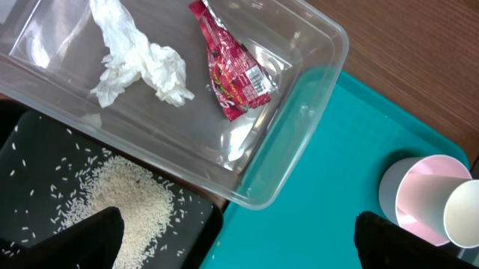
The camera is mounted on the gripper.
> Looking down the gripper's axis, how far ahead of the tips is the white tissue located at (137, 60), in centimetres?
17.6
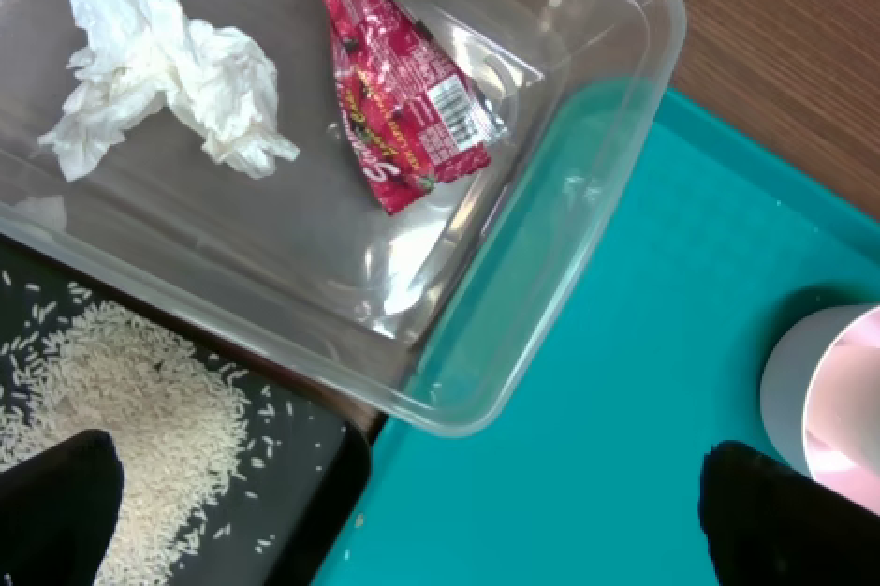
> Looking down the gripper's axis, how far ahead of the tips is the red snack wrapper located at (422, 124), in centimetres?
20.9
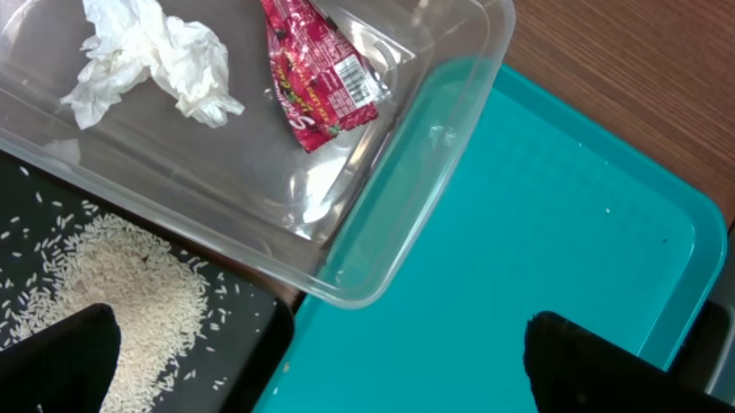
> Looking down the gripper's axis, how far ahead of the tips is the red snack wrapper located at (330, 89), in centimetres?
21.1
